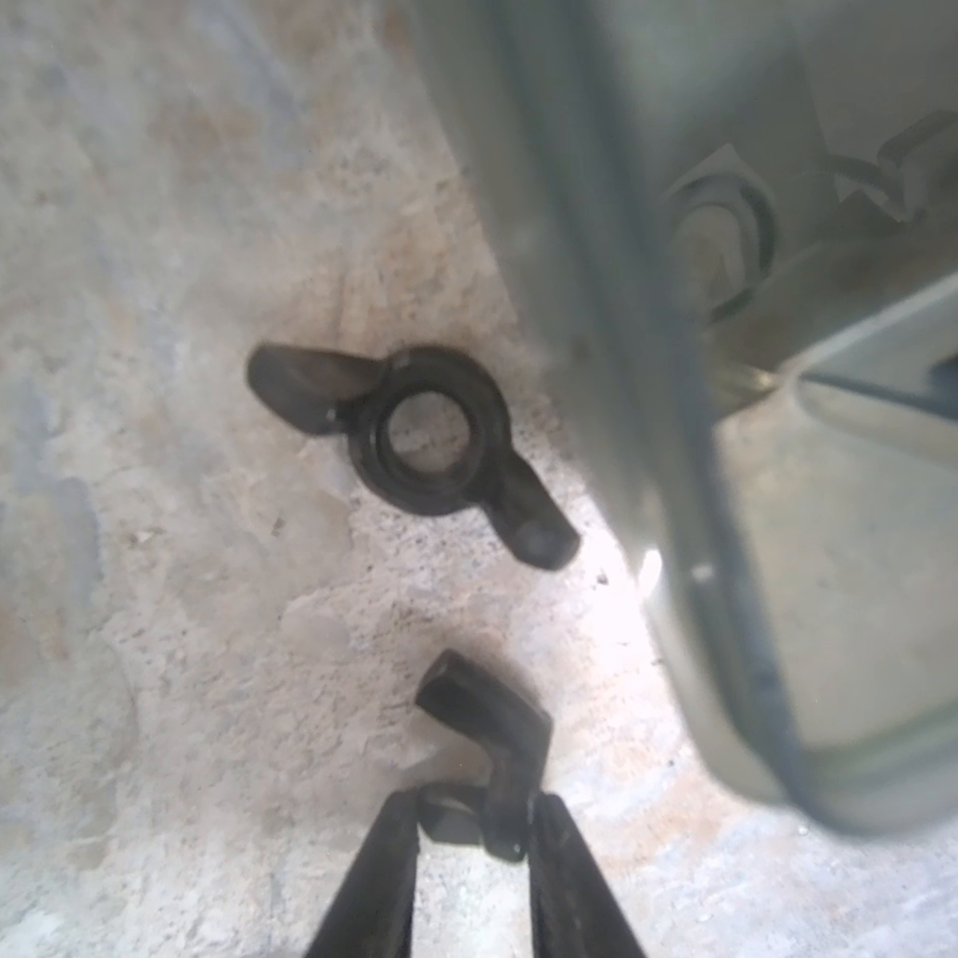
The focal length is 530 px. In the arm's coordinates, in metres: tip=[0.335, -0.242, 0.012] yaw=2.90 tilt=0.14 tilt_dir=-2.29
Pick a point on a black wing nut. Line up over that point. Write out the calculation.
Black wing nut: at (501, 748)
Where the gripper would land: (461, 817)
Gap right in the image: about 0.006 m
Gap up in the image: about 0.016 m
Image right, in the arm's axes = (cos(yaw), sin(yaw)) = (cos(2.90), sin(2.90)) = (-0.971, 0.239)
Image up, in the arm's axes = (-sin(yaw), cos(yaw)) = (-0.239, -0.971)
Move = gap right * image right + gap up * image up = 0.006 * (-0.971, 0.239) + 0.016 * (-0.239, -0.971) = (-0.010, -0.014) m
Target = tip + move = (0.335, -0.242) + (-0.010, -0.014) = (0.325, -0.256) m
Distance to move = sqrt((-0.010)^2 + (-0.014)^2) = 0.017 m
Lined up to begin with (within 0.02 m)? 0.017 < 0.02, so yes
